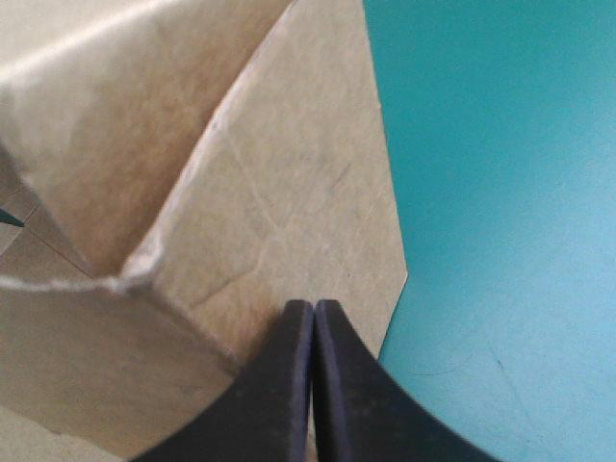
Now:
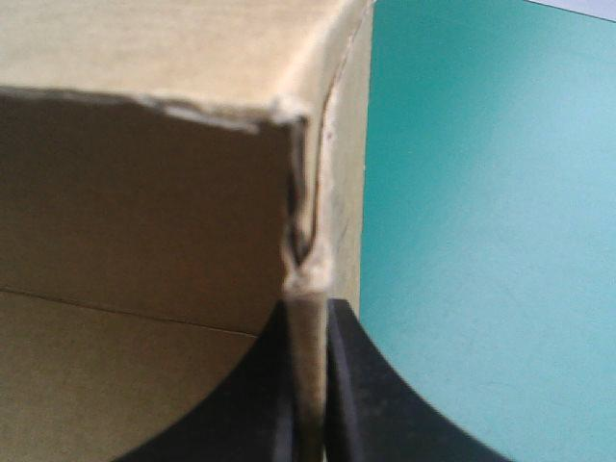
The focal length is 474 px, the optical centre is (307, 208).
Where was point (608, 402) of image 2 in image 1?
[609, 325]
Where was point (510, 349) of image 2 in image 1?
[516, 265]
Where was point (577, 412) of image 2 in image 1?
[570, 330]
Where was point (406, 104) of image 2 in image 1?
[469, 16]
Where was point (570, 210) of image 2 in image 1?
out of view
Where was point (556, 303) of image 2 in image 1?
[579, 225]
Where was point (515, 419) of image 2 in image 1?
[503, 327]
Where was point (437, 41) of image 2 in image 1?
out of view
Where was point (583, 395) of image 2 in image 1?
[583, 315]
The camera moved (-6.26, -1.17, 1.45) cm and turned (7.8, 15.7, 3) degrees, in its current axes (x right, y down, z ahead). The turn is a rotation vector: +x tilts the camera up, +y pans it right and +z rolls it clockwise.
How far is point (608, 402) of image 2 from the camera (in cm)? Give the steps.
Match in image 1: (609, 325)
Lens distortion: small
Corrected for the turn = (609, 325) rotated by (-7.8, -15.7, -3) degrees = (464, 365)
Disparity in x = 464 - 608 = -144 px
Pixels from centre = 464 - 307 = 157 px
Depth = (focal length × move right - pixels from centre × move ahead) / disparity = (474 × (-6.26) - 157 × 1.45) / (-144) = (-2967.24 - 227.65) / (-144) = -3194.89 / (-144) = 22.2 cm
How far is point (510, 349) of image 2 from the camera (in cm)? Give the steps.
Match in image 1: (516, 265)
Lens distortion: small
Corrected for the turn = (516, 265) rotated by (-7.8, -15.7, -3) degrees = (381, 318)
Disparity in x = 381 - 510 = -129 px
Pixels from centre = 381 - 307 = 74 px
Depth = (focal length × move right - pixels from centre × move ahead) / disparity = (474 × (-6.26) - 74 × 1.45) / (-129) = (-2967.24 - 107.3) / (-129) = -3074.54 / (-129) = 23.8 cm
